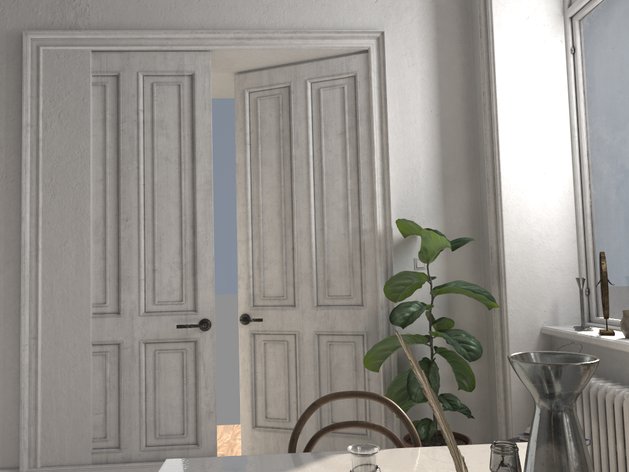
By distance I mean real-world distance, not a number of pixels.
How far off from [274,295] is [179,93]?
1537 millimetres

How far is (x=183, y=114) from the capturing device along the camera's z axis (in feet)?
12.0

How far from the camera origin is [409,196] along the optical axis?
144 inches

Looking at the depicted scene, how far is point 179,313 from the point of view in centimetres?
355

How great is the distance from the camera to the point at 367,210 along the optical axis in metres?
3.67

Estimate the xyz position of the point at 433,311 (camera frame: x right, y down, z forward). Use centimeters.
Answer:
(79, 47, 362)

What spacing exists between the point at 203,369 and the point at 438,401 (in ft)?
10.5

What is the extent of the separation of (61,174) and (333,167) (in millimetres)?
1801

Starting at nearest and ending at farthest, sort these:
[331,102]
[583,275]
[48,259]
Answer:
[583,275] < [48,259] < [331,102]

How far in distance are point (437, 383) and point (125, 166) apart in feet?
7.80

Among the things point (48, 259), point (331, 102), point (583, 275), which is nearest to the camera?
point (583, 275)

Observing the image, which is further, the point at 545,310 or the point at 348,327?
the point at 348,327

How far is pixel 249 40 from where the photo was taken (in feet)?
12.0

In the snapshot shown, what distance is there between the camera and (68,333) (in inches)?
137

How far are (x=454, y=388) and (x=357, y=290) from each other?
903 millimetres

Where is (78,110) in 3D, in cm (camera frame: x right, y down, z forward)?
(-155, -85, 358)

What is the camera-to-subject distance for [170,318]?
3.54 m

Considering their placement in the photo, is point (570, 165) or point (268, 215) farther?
point (268, 215)

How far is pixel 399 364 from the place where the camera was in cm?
359

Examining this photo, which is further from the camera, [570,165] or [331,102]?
[331,102]

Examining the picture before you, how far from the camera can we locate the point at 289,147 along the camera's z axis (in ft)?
12.8

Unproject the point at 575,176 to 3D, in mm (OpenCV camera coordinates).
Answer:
(1600, -393, 3343)

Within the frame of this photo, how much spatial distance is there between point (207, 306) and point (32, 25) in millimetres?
2187
